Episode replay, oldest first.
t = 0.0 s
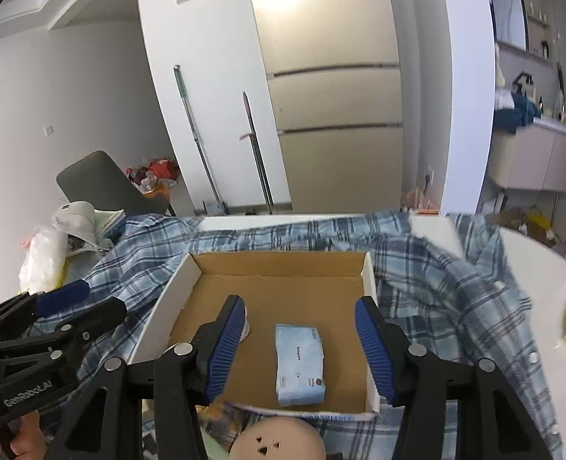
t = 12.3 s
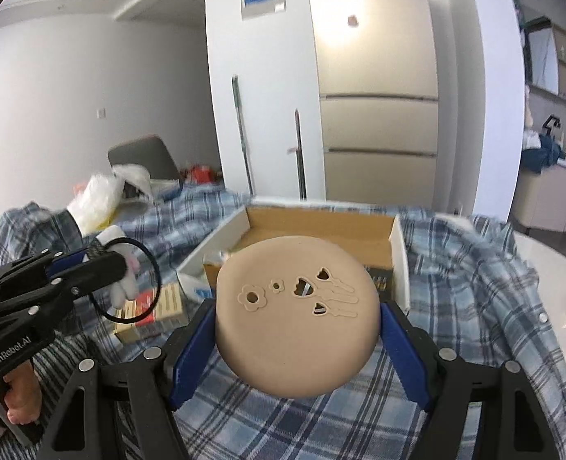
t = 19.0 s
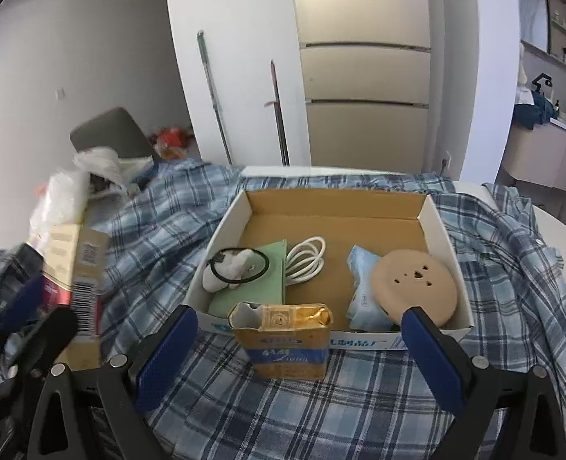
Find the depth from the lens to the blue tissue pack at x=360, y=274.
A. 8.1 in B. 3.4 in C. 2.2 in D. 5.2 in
A
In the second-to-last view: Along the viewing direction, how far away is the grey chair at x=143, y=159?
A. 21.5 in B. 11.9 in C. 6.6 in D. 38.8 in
D
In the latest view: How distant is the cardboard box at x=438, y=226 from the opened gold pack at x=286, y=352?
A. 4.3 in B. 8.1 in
B
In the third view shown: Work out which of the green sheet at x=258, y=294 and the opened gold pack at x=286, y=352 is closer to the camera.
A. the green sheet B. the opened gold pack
B
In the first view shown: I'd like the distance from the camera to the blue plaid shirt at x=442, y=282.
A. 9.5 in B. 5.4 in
A
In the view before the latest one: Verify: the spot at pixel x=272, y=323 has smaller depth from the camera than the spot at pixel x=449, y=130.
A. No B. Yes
B
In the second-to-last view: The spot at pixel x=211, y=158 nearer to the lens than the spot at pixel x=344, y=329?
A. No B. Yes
A
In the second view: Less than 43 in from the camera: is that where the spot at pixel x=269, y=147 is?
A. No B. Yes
A
